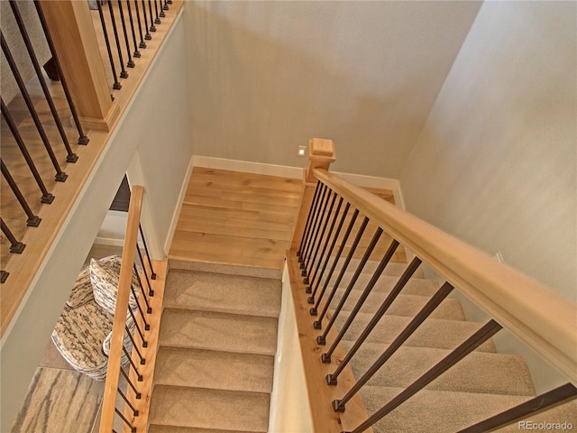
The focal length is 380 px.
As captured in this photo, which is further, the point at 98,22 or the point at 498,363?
the point at 98,22

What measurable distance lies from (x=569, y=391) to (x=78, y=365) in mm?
3340

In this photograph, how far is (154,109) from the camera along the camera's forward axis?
2.36 metres

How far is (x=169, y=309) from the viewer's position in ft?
9.82

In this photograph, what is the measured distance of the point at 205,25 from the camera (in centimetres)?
294

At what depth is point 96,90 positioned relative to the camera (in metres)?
1.40

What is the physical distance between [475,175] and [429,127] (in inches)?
38.6

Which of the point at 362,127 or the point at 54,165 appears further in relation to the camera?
the point at 362,127

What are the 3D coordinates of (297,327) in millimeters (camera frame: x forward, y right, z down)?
(1847, 46, 546)

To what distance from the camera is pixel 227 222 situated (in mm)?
3471

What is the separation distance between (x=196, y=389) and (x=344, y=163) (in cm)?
250

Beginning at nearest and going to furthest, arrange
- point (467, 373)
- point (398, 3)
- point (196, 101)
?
point (467, 373)
point (398, 3)
point (196, 101)

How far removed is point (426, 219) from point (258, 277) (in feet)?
5.05

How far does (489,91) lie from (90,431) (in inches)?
159

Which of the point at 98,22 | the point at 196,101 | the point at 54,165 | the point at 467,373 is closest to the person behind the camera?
the point at 54,165

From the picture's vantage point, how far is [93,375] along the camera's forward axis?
3.12 m

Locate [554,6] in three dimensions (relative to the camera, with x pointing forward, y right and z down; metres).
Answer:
(2.03, 1.44, -1.13)

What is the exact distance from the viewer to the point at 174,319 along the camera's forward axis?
2.96 m

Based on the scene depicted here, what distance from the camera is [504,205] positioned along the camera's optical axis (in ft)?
7.36

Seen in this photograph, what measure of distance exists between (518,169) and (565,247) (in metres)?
0.59

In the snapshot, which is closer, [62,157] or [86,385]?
[62,157]

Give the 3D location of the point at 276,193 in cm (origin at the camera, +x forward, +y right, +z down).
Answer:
(384, -12, -23)

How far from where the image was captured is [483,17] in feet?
8.99
